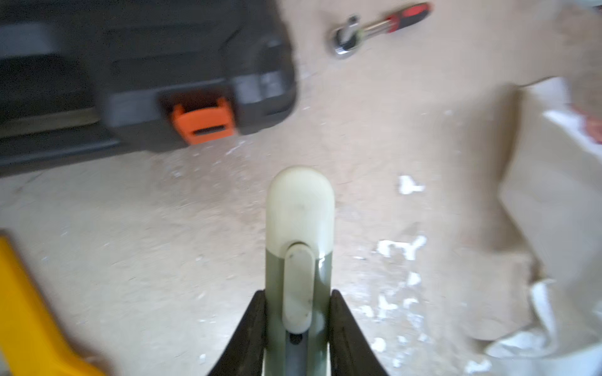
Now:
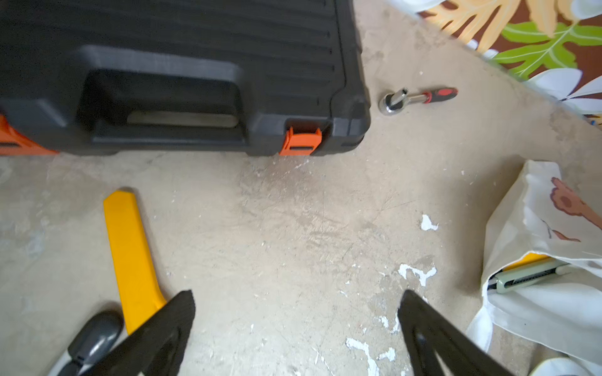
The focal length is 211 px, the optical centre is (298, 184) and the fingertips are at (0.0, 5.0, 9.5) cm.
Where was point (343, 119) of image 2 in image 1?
[249, 77]
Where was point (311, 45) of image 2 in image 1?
out of view
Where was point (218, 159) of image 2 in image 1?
[117, 166]
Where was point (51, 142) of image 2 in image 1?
out of view
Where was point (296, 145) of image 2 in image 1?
[197, 128]
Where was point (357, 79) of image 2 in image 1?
[263, 11]
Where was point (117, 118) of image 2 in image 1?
out of view
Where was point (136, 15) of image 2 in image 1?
out of view
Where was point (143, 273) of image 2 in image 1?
[34, 334]
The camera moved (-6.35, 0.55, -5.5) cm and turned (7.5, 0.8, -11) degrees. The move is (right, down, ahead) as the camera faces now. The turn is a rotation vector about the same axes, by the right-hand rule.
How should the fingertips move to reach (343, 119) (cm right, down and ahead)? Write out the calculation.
Same point in image 1: (249, 77)
Lens distortion: small
Corrected for the turn = (249, 77) rotated by (-7.5, -0.8, 11) degrees = (266, 102)
Shift in x = 266 - 343 = -77 px
Pixels from centre = 266 - 298 = -32 px
Depth = (focal length * move right - pixels from centre * move ahead) / shift = (211 * (-6.35) - (-32) * (-5.5)) / (-77) = (-1339.85 - 176) / (-77) = -1515.85 / (-77) = 19.7 cm
Right of the camera ~ 4.2 cm
Down from the camera ~ -5.7 cm
From the fingertips = (right, down, depth) - fingertips = (4.2, -5.7, 19.7) - (0.0, 5.0, 9.5) = (4.2, -10.7, 10.2) cm
Between the fingers? no
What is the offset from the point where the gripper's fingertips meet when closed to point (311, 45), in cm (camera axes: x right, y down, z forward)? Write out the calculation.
Same point in image 1: out of view, so can't triangulate
Depth by eye ~ 19.8 cm
Right of the camera ~ 1.2 cm
Down from the camera ~ -12.2 cm
From the fingertips = (right, down, depth) - fingertips = (1.2, -12.2, 19.8) - (0.0, 5.0, 9.5) = (1.2, -17.2, 10.3) cm
Between the fingers? no
